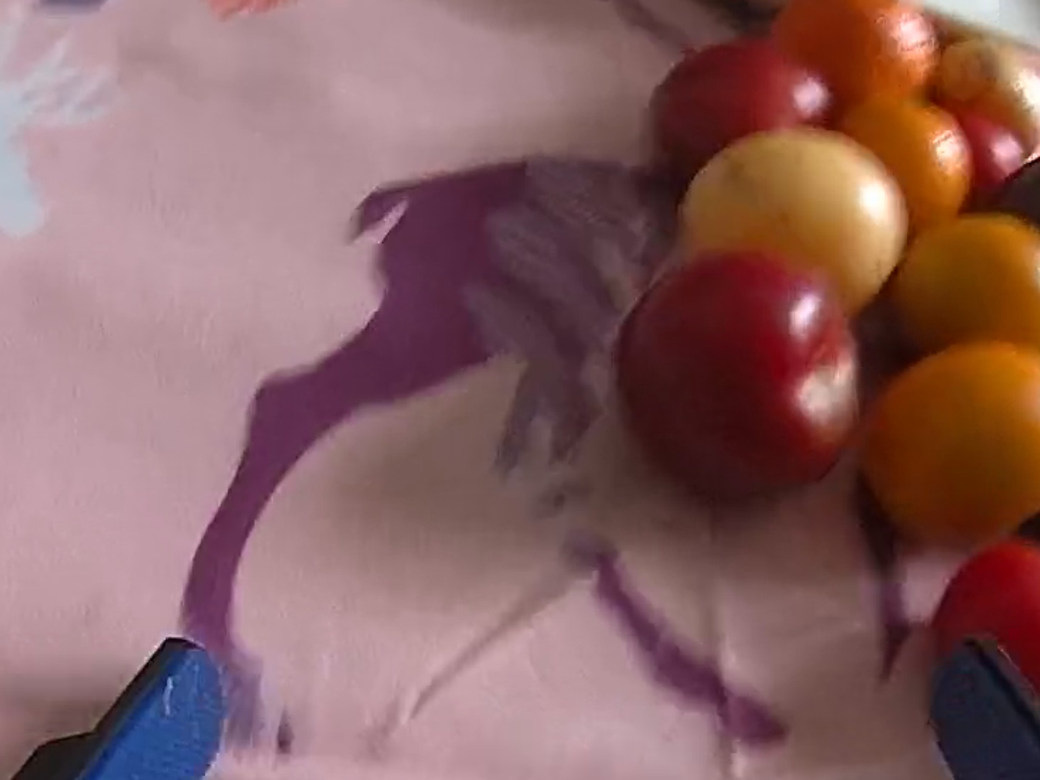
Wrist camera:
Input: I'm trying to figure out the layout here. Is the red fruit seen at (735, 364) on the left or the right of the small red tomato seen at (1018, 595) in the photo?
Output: left
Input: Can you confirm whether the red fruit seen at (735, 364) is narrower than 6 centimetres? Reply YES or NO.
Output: YES
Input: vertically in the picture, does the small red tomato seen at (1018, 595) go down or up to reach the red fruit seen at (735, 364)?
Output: up
